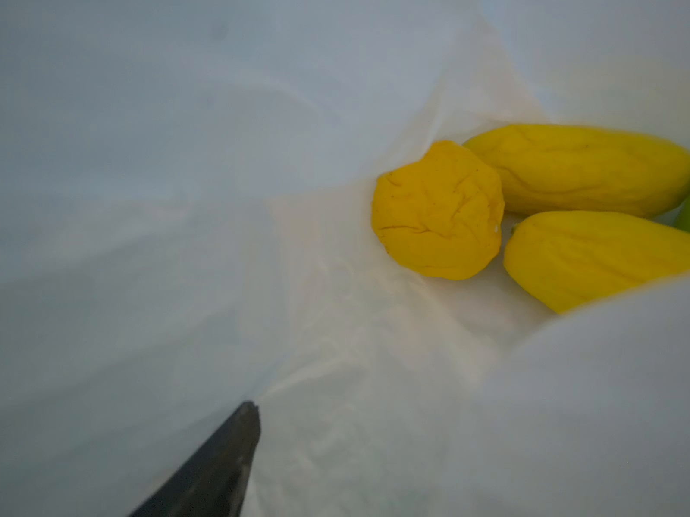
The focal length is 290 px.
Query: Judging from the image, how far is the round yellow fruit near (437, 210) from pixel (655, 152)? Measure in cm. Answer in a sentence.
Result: My estimate is 11.3 centimetres.
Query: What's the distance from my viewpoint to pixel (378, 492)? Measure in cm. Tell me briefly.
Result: About 14.6 centimetres.
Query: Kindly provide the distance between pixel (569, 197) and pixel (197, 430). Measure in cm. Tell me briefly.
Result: About 25.6 centimetres, straight-line.
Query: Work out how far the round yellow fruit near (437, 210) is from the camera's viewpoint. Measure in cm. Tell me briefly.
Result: 15.0 centimetres from the camera.
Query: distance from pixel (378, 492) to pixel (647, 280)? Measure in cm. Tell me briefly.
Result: roughly 15.4 centimetres
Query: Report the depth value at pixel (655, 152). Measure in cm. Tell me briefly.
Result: Close to 13.2 centimetres.
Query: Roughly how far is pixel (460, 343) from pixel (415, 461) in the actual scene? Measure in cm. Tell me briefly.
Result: Around 6.2 centimetres.
